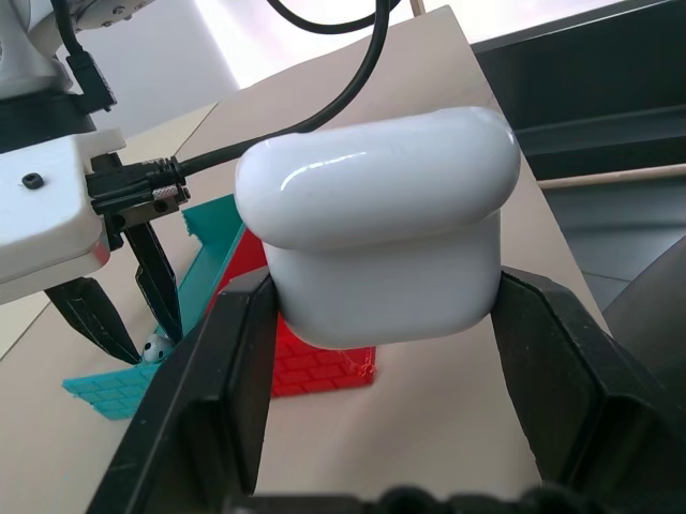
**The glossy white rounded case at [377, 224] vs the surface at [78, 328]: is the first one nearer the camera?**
yes

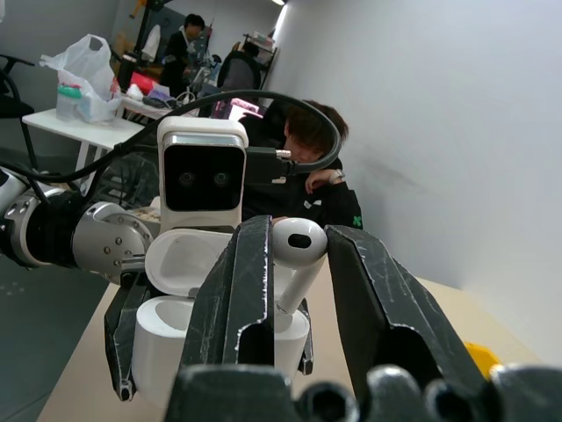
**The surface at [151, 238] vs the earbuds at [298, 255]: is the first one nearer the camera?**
no

